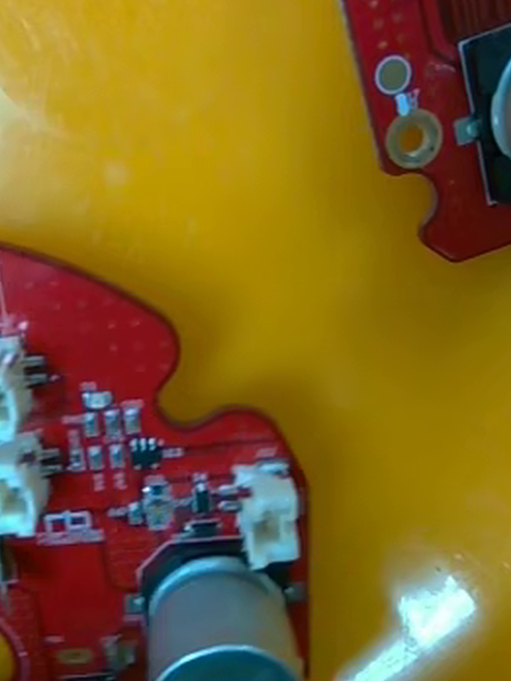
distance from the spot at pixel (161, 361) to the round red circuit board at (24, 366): 15 mm
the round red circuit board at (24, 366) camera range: 82 mm
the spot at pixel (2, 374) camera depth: 77 mm
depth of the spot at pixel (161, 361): 85 mm
